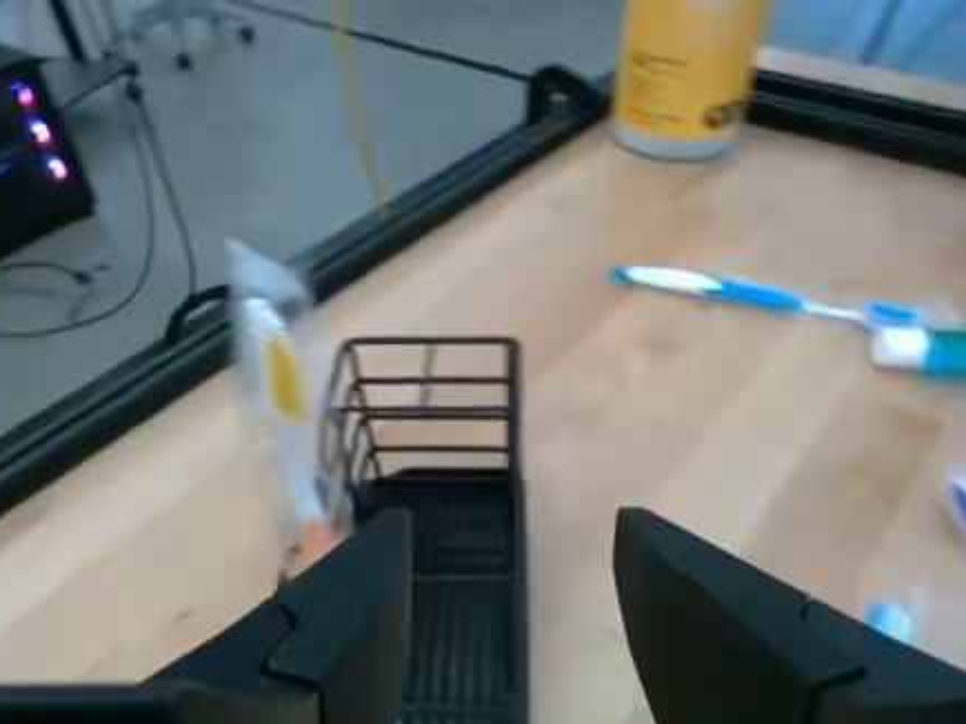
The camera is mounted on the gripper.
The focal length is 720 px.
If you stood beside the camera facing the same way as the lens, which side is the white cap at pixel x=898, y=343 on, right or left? Right.
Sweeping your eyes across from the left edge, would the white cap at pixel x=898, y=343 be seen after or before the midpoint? After.
